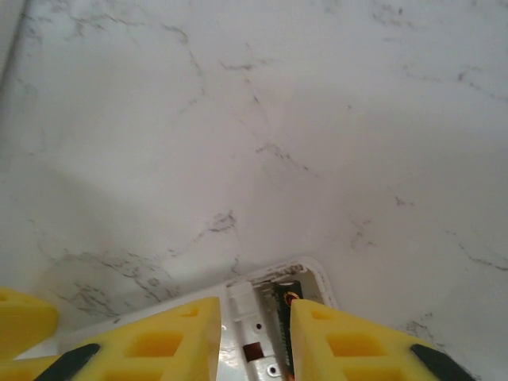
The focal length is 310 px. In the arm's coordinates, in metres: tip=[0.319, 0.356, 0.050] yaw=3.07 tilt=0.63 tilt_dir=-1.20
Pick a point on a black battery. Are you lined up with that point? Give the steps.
Black battery: pixel (286, 291)
Going straight down, the gripper lands at: (275, 298)
Offset right in the image ≈ 0.005 m
Offset up in the image ≈ 0.002 m
Image right, in the arm's axes = (cos(yaw), sin(yaw)) = (cos(3.07), sin(3.07)) = (-0.997, 0.072)
Image up, in the arm's axes = (-sin(yaw), cos(yaw)) = (-0.072, -0.997)
Move = offset right × image right + offset up × image up = 0.005 × (-0.997, 0.072) + 0.002 × (-0.072, -0.997) = (-0.005, -0.002) m
Target = tip + move = (0.319, 0.356) + (-0.005, -0.002) = (0.314, 0.354) m
Length of the move = √((-0.005)² + (-0.002)²) = 0.005 m
Lined up (within 0.02 m)? 0.005 < 0.02, so yes
